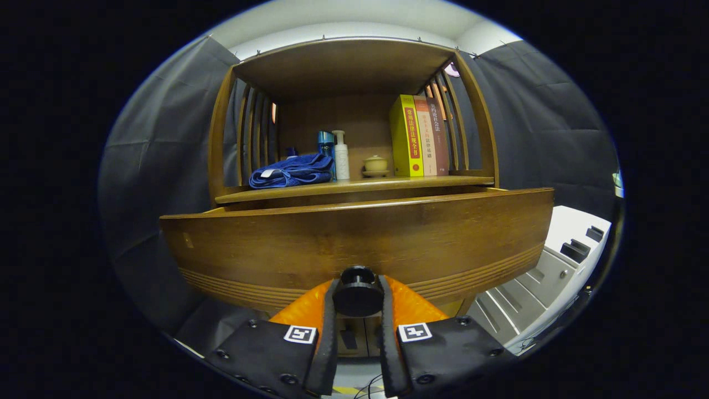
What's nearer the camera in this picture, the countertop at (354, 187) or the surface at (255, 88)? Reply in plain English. The countertop at (354, 187) is nearer the lens.
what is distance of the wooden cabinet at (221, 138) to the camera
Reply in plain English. I'd say 11 inches.
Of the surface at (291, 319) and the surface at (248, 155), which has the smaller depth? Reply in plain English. The surface at (291, 319) is nearer the lens.
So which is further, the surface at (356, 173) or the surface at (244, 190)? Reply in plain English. The surface at (356, 173) is further away.
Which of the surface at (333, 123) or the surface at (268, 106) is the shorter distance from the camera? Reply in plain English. That's the surface at (268, 106).
